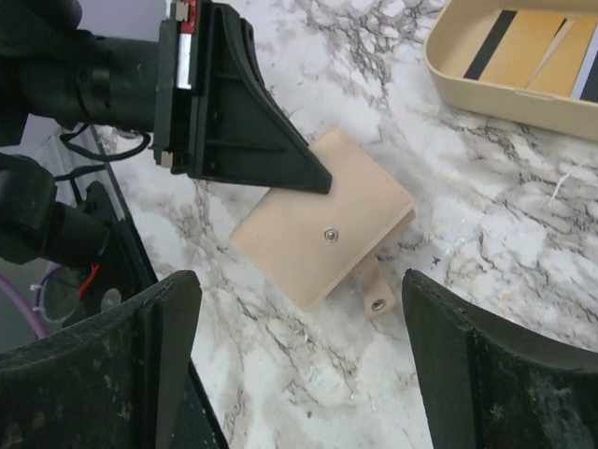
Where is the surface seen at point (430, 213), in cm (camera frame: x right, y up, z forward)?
(9.8, 0.8, 29.8)

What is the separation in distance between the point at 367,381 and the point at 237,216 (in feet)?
0.645

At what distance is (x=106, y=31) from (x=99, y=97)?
43.9cm

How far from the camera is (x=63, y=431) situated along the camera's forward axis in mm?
70

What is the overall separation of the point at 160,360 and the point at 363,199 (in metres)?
0.168

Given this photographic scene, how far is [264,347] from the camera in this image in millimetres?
325

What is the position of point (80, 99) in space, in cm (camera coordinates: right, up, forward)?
(-13.2, 7.6, 24.9)

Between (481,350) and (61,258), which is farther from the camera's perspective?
(61,258)

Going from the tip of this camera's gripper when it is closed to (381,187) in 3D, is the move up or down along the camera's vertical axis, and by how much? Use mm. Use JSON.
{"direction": "up", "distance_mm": 42}

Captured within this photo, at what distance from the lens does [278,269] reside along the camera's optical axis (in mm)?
269

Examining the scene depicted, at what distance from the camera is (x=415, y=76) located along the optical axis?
13.86 inches

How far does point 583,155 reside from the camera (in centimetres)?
25.9

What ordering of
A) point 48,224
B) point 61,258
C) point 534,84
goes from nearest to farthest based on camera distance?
1. point 534,84
2. point 48,224
3. point 61,258

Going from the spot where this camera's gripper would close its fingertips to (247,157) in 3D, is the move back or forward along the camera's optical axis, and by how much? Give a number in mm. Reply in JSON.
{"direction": "forward", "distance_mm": 104}

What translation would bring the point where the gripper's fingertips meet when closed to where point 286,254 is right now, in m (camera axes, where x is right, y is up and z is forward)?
(-0.008, 0.000, 0.117)

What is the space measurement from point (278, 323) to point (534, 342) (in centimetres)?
26.5

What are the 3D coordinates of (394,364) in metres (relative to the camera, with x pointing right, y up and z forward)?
(0.065, -0.094, 0.270)

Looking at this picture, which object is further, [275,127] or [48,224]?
[48,224]

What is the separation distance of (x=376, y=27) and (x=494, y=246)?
0.834 ft

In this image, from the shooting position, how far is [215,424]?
32.1 centimetres

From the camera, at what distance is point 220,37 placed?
232 millimetres

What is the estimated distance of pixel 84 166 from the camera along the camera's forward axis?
0.555m

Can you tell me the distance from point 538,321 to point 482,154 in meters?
0.124

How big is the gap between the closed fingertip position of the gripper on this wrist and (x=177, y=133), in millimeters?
136

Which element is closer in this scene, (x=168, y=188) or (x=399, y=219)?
(x=399, y=219)

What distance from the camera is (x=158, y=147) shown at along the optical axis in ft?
0.755

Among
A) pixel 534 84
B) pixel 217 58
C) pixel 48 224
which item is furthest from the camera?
pixel 48 224
